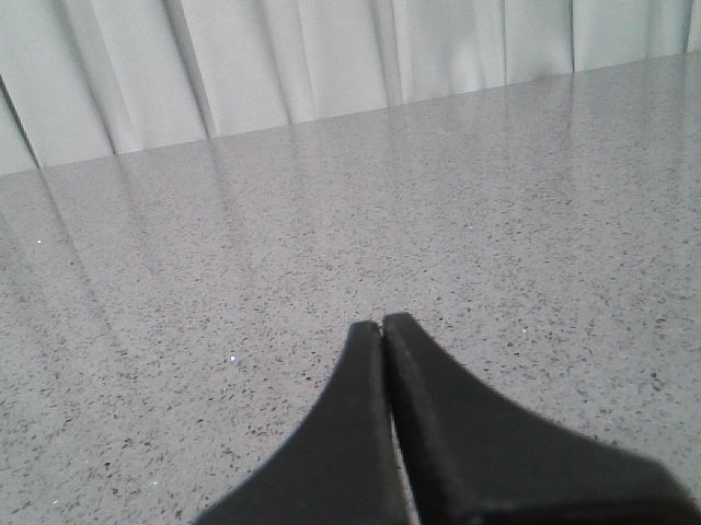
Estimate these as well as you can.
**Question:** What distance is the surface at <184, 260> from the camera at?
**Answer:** It's roughly 39.8 centimeters from the lens.

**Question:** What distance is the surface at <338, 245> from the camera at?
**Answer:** It's roughly 38.0 centimeters from the lens.

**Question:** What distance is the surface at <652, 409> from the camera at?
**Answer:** It's roughly 21.1 centimeters from the lens.

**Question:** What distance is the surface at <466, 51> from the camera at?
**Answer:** It's roughly 71.5 centimeters from the lens.

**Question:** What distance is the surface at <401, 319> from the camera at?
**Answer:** It's roughly 11.0 centimeters from the lens.

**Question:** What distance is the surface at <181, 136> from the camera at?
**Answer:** It's roughly 72.5 centimeters from the lens.

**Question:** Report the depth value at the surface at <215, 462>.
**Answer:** Roughly 22.1 centimeters.

